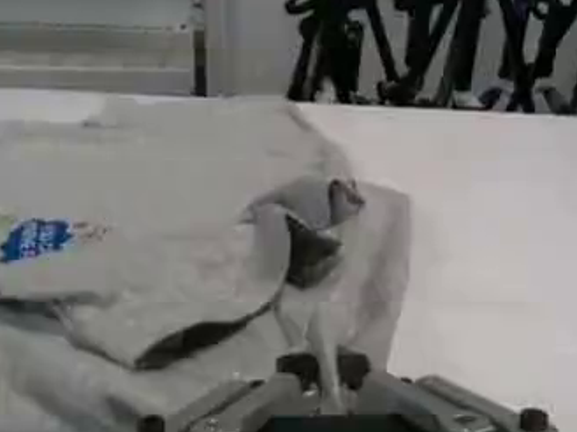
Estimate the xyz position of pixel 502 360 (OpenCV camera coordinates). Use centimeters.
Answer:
(9.2, 6.3, 24.5)

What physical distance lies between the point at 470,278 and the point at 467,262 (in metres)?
0.017

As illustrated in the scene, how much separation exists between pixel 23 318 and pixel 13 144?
0.247 metres

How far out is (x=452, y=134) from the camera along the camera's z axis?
0.521 m

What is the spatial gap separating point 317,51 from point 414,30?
191 millimetres

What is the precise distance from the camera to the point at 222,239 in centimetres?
31.2

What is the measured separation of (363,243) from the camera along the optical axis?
0.320 m

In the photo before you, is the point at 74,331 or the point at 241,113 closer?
the point at 74,331

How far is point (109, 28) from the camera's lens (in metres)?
1.241

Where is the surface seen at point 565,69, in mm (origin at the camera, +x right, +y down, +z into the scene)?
(664, -350, 1381)

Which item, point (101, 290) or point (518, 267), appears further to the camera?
point (518, 267)

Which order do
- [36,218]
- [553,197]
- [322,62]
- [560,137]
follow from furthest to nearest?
[322,62] → [560,137] → [553,197] → [36,218]

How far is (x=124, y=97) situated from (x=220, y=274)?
1.215 feet

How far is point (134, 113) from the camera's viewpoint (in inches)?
21.23

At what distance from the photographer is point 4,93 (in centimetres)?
59.2

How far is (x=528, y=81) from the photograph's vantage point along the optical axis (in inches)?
47.49

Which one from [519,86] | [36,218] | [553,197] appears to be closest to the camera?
[36,218]

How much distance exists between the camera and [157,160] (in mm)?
433

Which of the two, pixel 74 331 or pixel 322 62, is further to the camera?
pixel 322 62

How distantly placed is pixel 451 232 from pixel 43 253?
230 mm

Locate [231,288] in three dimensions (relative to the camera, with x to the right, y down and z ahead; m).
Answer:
(-0.026, 0.034, 0.272)

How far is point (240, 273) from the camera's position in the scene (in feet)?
0.931

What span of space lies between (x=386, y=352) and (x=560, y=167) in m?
0.290
